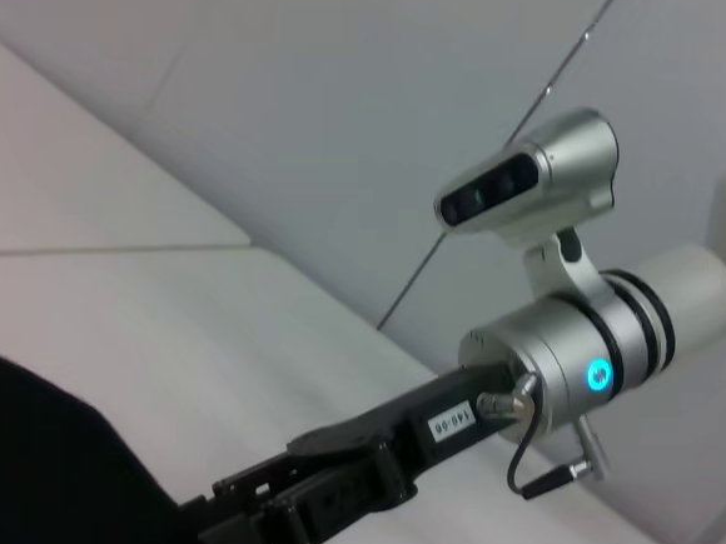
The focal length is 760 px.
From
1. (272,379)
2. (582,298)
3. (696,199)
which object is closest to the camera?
(582,298)

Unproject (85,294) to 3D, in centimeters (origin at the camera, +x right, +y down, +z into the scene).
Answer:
(-18.2, 1.5, 50.0)

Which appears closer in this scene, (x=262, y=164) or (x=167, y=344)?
(x=167, y=344)

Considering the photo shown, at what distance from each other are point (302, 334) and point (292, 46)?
0.333m

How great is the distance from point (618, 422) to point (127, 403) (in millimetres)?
511

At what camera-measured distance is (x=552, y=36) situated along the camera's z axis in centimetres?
73.9

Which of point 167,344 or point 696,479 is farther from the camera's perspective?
point 696,479

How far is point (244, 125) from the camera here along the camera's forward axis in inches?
33.05

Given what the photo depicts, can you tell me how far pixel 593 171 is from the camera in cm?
37.2

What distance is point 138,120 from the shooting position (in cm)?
87.6

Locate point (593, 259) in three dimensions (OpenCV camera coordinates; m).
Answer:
(0.225, -0.012, 0.750)

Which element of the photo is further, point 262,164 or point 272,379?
point 262,164

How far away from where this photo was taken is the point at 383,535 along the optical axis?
452mm

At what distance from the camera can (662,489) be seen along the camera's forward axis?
0.747m

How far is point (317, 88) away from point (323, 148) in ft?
0.209

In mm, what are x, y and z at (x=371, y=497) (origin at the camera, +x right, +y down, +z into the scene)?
(3, 90, 305)

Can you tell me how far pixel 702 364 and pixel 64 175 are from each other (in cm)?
60.7

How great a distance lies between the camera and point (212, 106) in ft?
2.781

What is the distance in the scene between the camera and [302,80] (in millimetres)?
815

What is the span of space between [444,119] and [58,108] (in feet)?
1.370

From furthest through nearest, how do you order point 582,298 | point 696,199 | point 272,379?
1. point 696,199
2. point 272,379
3. point 582,298

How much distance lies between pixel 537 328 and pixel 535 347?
14 millimetres

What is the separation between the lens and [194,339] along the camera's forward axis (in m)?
0.534
